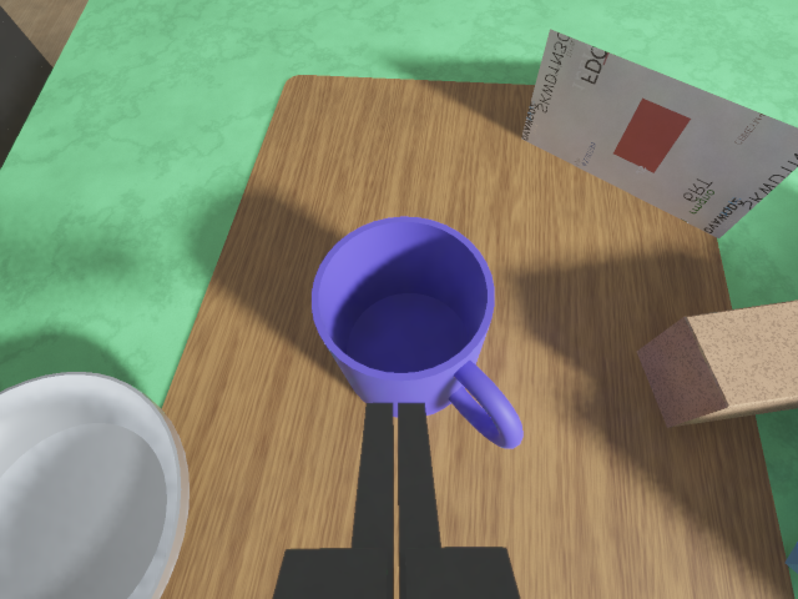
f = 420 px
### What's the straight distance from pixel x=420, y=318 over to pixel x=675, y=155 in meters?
About 0.18 metres

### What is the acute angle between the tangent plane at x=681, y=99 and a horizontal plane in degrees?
About 90 degrees

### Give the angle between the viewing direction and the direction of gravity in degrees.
About 26 degrees

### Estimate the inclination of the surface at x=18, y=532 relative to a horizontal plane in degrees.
About 0 degrees

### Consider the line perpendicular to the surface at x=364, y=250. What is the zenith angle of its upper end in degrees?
About 90 degrees

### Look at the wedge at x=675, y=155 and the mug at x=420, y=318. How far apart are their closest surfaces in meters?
About 0.14 metres

